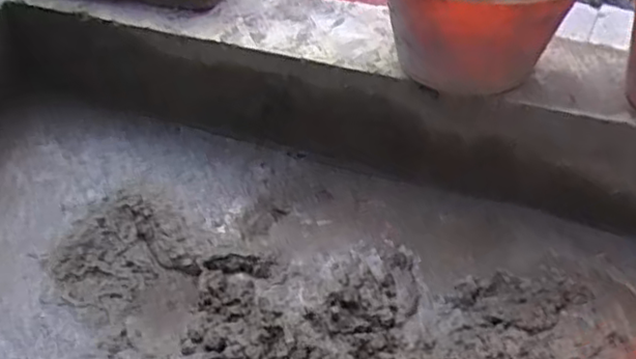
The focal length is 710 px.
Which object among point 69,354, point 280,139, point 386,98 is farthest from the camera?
point 280,139

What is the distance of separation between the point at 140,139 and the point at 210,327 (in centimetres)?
32.5

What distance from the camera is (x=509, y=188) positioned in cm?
90.1

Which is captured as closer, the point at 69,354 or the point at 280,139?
the point at 69,354

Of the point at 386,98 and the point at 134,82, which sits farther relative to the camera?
the point at 134,82

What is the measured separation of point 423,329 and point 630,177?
0.948 ft

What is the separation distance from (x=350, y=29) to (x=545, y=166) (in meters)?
0.301

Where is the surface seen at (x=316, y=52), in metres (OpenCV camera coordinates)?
(-0.002, -0.162, 0.910)

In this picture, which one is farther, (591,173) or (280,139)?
(280,139)

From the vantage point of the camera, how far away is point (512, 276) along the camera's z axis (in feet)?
2.841

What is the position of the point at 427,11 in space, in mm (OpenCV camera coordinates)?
(114, -176, 765)

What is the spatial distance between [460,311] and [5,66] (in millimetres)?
702

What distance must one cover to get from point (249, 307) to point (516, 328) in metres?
0.304

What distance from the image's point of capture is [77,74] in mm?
1005

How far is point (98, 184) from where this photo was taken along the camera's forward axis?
988 millimetres

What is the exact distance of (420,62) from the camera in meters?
0.844

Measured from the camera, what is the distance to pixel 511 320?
83.1 centimetres

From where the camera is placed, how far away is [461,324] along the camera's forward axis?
32.84 inches

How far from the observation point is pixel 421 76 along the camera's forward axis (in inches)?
34.04

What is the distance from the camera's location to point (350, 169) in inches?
38.60

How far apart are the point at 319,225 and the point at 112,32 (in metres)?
0.391

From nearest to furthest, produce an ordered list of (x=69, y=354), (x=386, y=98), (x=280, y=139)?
(x=69, y=354), (x=386, y=98), (x=280, y=139)

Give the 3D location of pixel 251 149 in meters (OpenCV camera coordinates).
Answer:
(-0.095, -0.042, 1.013)
